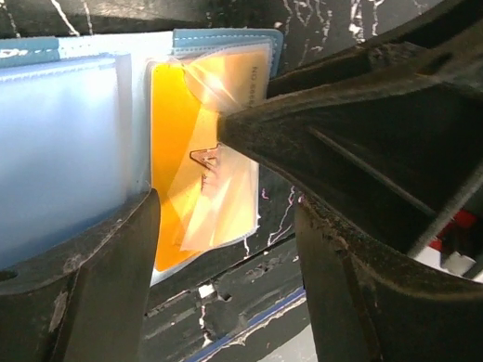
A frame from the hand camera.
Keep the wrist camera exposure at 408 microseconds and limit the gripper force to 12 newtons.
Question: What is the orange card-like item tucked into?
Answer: A light blue wallet-like object

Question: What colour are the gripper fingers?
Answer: Black

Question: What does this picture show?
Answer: A close-up of dark gripper fingers at an orange and pale card-like item tucked into a light blue, stitched wallet-like object, on a dark, scuffed surface.

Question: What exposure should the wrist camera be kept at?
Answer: 408 microseconds

Question: Looking at this frame, how far are the fingertips from the orange credit card at (174, 135)? No need to be exact. Write numbers in words.
Answer: three centimetres

